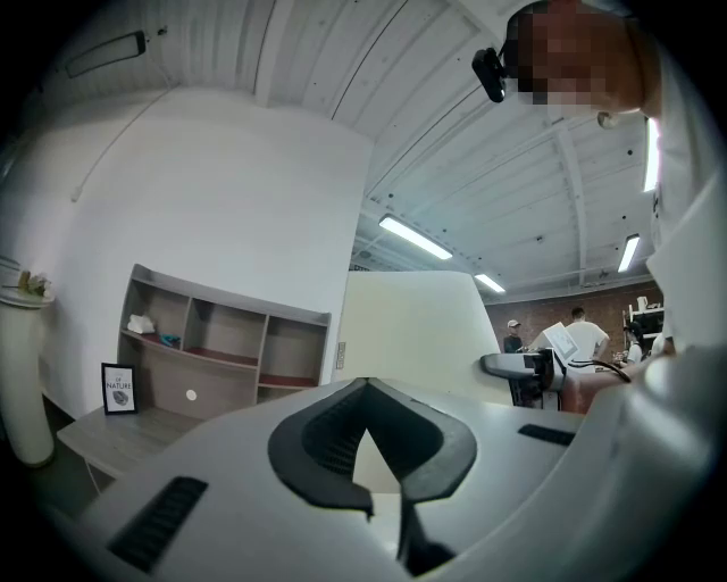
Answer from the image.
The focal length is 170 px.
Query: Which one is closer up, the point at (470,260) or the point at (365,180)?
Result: The point at (365,180).
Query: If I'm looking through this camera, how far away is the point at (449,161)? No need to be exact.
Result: 4 ft.
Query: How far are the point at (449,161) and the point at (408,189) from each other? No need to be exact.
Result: 2 ft.
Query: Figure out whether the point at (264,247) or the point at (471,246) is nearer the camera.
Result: The point at (264,247).
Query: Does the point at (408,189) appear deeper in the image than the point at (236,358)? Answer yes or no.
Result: Yes.
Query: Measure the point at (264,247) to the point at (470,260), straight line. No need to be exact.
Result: 12 ft.
